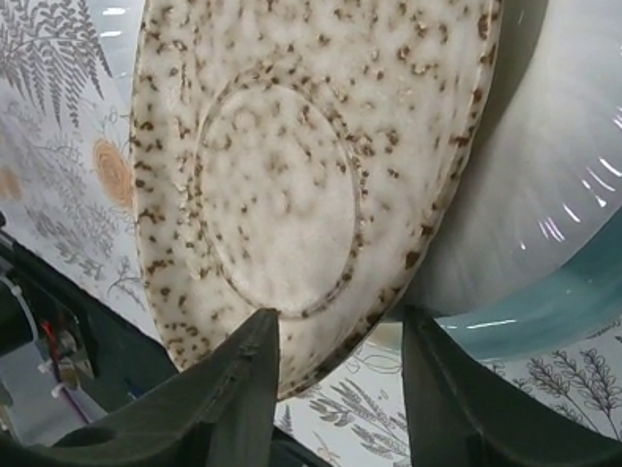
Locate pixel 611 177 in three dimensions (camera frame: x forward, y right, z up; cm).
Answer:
(10.3, 5.1, 1.0)

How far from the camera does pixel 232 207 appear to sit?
0.177 meters

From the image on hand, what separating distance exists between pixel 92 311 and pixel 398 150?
0.390 m

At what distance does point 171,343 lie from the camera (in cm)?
18.7

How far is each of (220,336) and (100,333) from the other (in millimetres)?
326

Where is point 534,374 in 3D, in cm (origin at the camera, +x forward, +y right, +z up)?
(19.1, 7.0, -4.4)

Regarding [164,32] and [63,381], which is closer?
[164,32]

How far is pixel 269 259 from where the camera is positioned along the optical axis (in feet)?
0.557

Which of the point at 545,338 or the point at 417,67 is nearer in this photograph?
the point at 417,67

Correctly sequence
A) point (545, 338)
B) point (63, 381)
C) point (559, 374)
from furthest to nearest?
1. point (63, 381)
2. point (559, 374)
3. point (545, 338)

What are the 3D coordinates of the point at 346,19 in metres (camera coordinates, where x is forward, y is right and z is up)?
(0.140, 0.008, 0.048)

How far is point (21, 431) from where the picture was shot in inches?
33.14

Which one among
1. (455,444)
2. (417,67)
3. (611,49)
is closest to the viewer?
(455,444)

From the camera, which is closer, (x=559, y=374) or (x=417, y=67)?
(x=417, y=67)

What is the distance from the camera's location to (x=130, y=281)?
1.282 ft

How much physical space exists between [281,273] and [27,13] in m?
0.266

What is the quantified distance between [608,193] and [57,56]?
0.314 m

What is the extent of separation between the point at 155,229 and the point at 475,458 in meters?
0.146

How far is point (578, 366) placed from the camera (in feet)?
0.583

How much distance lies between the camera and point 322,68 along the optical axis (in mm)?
147

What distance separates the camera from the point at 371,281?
0.460 ft

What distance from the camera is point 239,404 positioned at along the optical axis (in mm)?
90

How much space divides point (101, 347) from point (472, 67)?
1.442 feet
